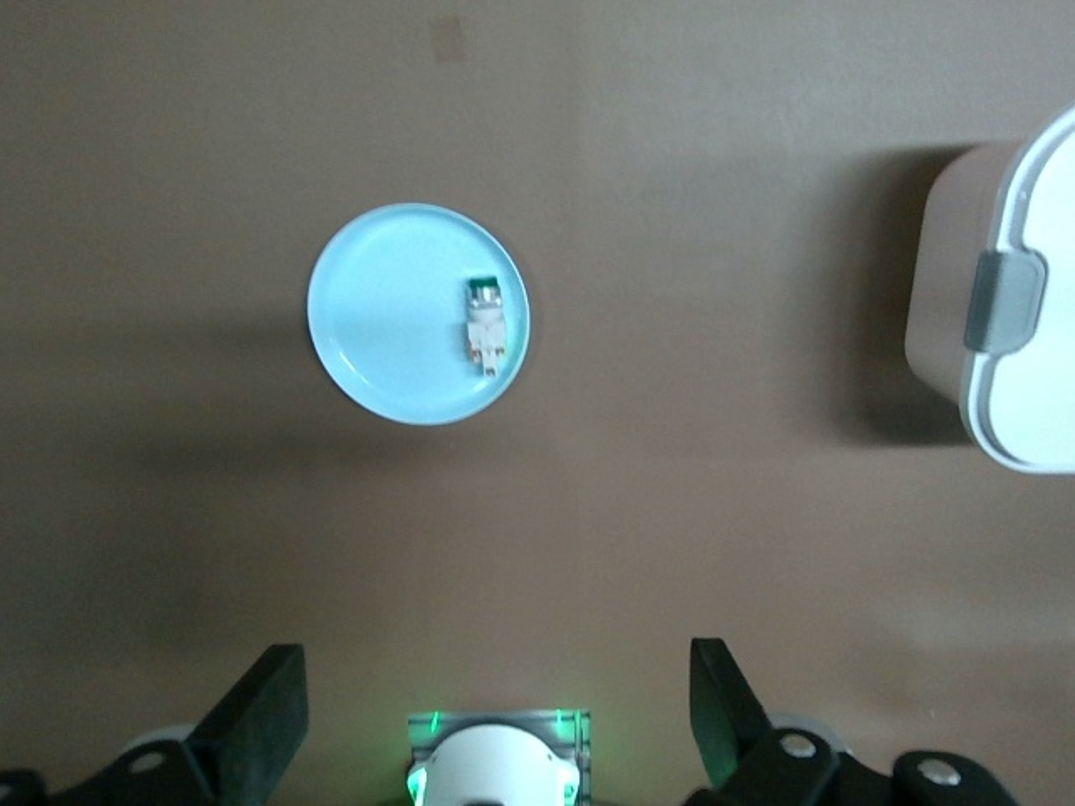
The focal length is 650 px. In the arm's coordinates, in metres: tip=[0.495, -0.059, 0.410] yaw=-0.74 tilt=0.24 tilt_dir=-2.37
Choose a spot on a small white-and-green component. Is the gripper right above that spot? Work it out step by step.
Small white-and-green component: pixel (484, 319)
Going straight down, the gripper lands at: (536, 323)
Gap right in the picture ≈ -0.041 m
Gap up in the picture ≈ 0.010 m
Picture right, in the arm's axes = (cos(yaw), sin(yaw)) = (cos(-0.74), sin(-0.74)) = (0.738, -0.674)
Picture up, in the arm's axes = (-sin(yaw), cos(yaw)) = (0.674, 0.738)
Move = gap right * picture right + gap up * picture up = -0.041 * (0.738, -0.674) + 0.010 * (0.674, 0.738) = (-0.024, 0.035) m
New position = tip + move = (0.495, -0.059) + (-0.024, 0.035) = (0.471, -0.024) m
Length of the move = sqrt((-0.024)^2 + 0.035^2) = 0.042 m
Lined up (within 0.02 m)? 0.042 >= 0.02, so no
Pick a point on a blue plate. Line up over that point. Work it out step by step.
Blue plate: pixel (387, 361)
Going straight down, the gripper lands at: (536, 323)
Gap right in the picture ≈ -0.130 m
Gap up in the picture ≈ -0.029 m
Picture right, in the arm's axes = (cos(yaw), sin(yaw)) = (cos(-0.74), sin(-0.74)) = (0.738, -0.674)
Picture up, in the arm's axes = (-sin(yaw), cos(yaw)) = (0.674, 0.738)
Move = gap right * picture right + gap up * picture up = -0.130 * (0.738, -0.674) + (-0.029) * (0.674, 0.738) = (-0.115, 0.066) m
New position = tip + move = (0.495, -0.059) + (-0.115, 0.066) = (0.380, 0.007) m
Length of the move = sqrt((-0.115)^2 + 0.066^2) = 0.133 m
Lined up to begin with (within 0.02 m)? 0.133 >= 0.02, so no
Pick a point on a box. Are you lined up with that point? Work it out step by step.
Box: pixel (1017, 303)
Going straight down, the gripper lands at: (536, 323)
Gap right in the picture ≈ 0.303 m
Gap up in the picture ≈ 0.037 m
Picture right, in the arm's axes = (cos(yaw), sin(yaw)) = (cos(-0.74), sin(-0.74)) = (0.738, -0.674)
Picture up, in the arm's axes = (-sin(yaw), cos(yaw)) = (0.674, 0.738)
Move = gap right * picture right + gap up * picture up = 0.303 * (0.738, -0.674) + 0.037 * (0.674, 0.738) = (0.249, -0.177) m
New position = tip + move = (0.495, -0.059) + (0.249, -0.177) = (0.744, -0.236) m
Length of the move = sqrt(0.249^2 + (-0.177)^2) = 0.305 m
Lined up (within 0.02 m)? 0.305 >= 0.02, so no
